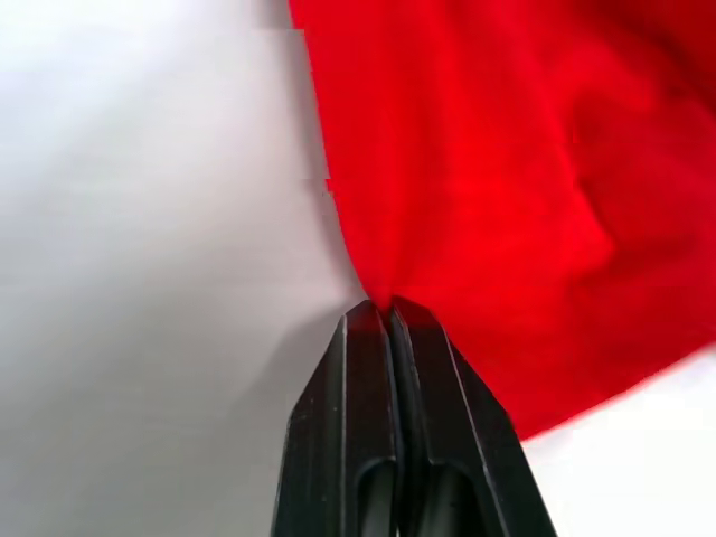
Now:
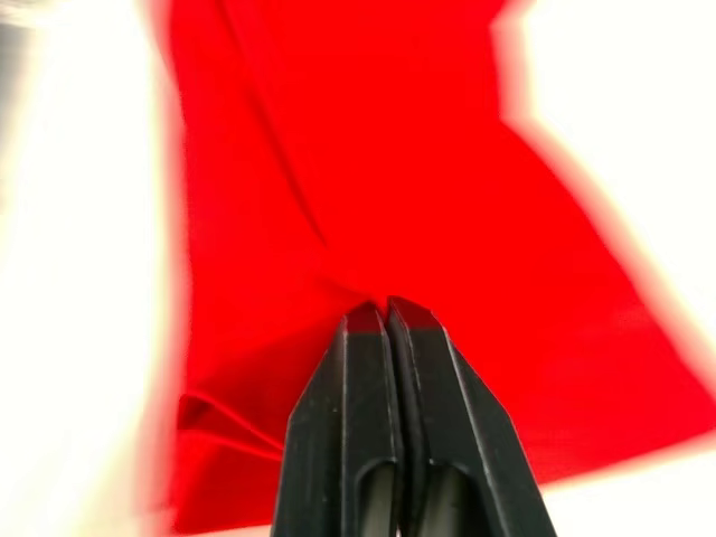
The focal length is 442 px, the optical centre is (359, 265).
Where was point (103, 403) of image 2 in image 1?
out of view
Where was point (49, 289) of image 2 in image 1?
out of view
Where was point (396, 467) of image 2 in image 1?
on the gripper
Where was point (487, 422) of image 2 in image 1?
on the gripper
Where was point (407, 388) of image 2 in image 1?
on the gripper
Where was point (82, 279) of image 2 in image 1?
out of view
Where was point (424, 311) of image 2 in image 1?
on the gripper
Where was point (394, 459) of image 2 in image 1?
on the gripper
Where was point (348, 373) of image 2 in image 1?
on the gripper
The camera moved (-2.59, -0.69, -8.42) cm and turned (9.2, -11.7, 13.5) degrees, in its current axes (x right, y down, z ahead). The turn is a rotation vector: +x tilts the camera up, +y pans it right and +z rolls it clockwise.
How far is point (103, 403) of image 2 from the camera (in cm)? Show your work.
Same point in image 1: out of view, so can't triangulate
Estimated depth ≈ 15.3 cm
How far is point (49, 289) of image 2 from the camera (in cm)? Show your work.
Same point in image 1: out of view, so can't triangulate
Estimated depth ≈ 17.3 cm
